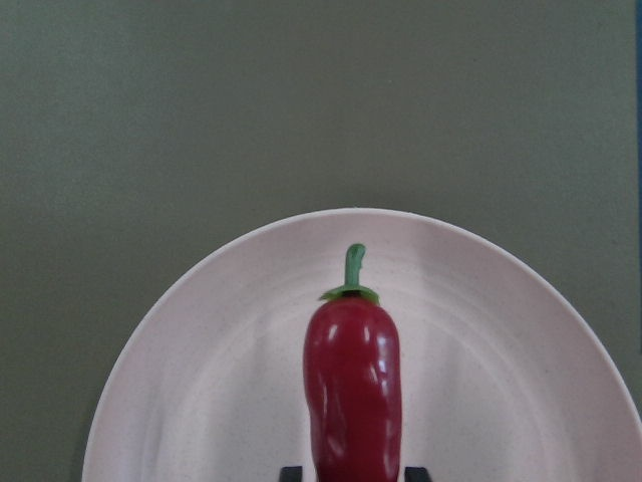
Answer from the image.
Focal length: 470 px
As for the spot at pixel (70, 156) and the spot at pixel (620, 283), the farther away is the spot at pixel (70, 156).
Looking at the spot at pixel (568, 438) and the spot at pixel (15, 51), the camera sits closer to the spot at pixel (568, 438).
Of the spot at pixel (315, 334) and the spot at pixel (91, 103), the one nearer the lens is the spot at pixel (315, 334).
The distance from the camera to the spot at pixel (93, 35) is twenty-seven centimetres.
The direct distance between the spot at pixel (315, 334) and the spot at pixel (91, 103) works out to nineteen centimetres.
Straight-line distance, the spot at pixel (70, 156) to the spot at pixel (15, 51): eight centimetres.
